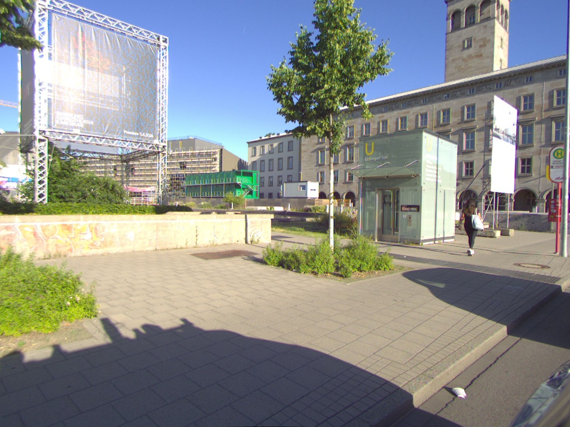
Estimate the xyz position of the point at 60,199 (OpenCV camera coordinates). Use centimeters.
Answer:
(-947, -56, 1445)

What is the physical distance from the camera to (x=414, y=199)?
13725mm

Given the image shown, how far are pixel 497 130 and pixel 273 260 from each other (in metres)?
15.6

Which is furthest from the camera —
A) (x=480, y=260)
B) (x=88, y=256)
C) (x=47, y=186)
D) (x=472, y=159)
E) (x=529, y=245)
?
(x=472, y=159)

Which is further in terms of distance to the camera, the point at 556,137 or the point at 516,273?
the point at 556,137

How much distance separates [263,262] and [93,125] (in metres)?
10.4

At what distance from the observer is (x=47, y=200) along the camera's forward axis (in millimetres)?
14427

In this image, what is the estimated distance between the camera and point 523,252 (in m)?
11.8

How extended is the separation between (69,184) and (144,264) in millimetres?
9812

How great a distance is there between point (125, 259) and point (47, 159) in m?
10.1

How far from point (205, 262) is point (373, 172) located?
9.21 meters

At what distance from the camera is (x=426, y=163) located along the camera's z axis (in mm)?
13600

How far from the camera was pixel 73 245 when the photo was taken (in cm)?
793

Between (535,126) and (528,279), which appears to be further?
(535,126)

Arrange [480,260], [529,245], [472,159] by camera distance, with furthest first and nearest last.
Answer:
[472,159]
[529,245]
[480,260]

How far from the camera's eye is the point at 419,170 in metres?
13.6

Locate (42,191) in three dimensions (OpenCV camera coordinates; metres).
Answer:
(-9.95, -0.87, 14.02)

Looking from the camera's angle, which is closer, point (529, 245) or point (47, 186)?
point (47, 186)

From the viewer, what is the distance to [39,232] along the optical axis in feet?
24.3

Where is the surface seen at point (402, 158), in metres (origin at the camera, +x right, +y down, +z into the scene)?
(4.57, -2.09, 14.05)

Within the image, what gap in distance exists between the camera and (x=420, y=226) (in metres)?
13.6

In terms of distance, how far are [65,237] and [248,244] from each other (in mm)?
4968

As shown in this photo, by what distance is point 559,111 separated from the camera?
4666 cm
